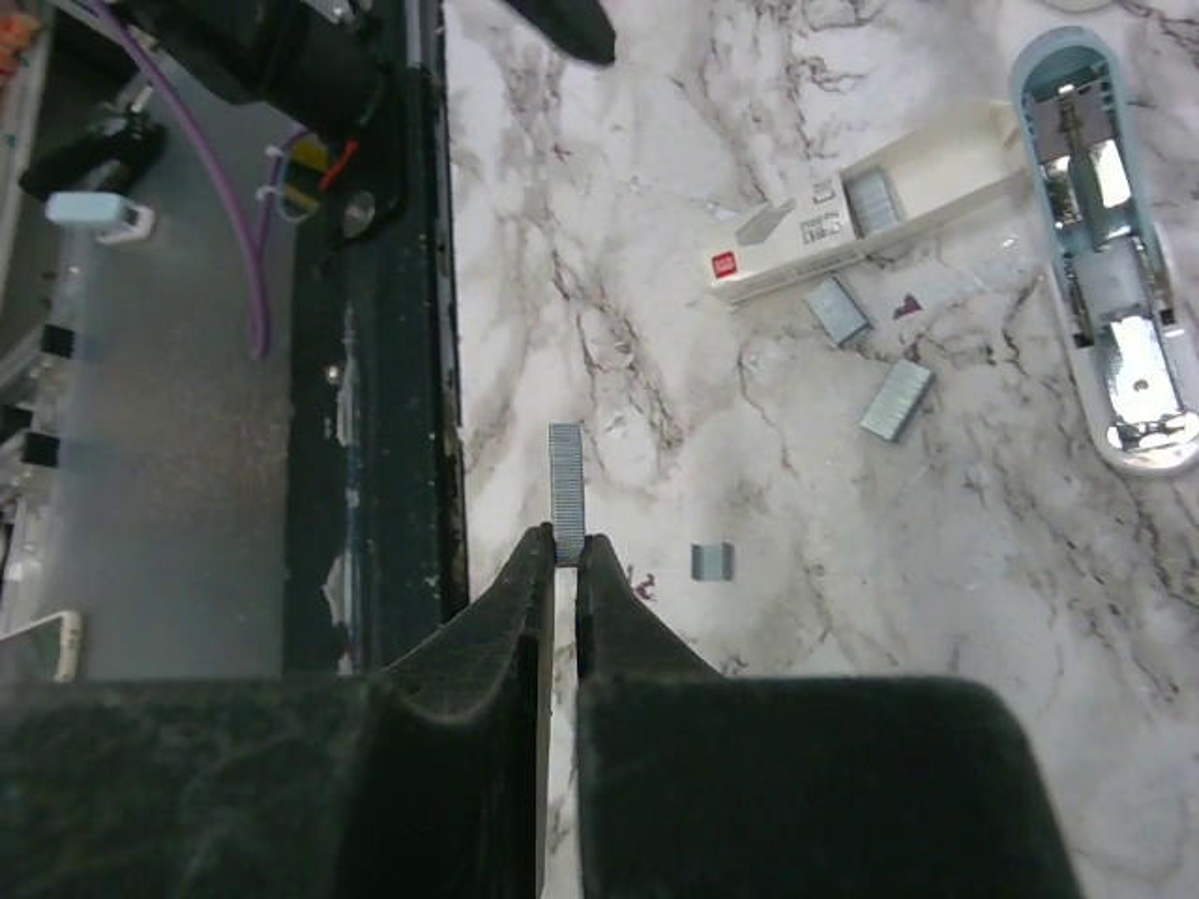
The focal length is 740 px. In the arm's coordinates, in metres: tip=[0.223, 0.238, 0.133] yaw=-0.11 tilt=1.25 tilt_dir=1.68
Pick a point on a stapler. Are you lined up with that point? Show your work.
Stapler: pixel (1126, 332)
Going straight down, the gripper lands at: (796, 603)
Error right in the picture ≈ 0.104 m
Error up in the picture ≈ 0.061 m
Picture right, in the arm's axes = (cos(yaw), sin(yaw)) = (cos(-0.11), sin(-0.11)) = (0.994, -0.110)
Picture up, in the arm's axes = (-sin(yaw), cos(yaw)) = (0.110, 0.994)
Move = error right × picture right + error up × picture up = 0.104 × (0.994, -0.110) + 0.061 × (0.110, 0.994) = (0.110, 0.049) m
Target = tip + move = (0.223, 0.238) + (0.110, 0.049) = (0.333, 0.287) m
Distance to move = √(0.110² + 0.049²) = 0.120 m
Lined up (within 0.02 m)? 0.120 ≥ 0.02, so no
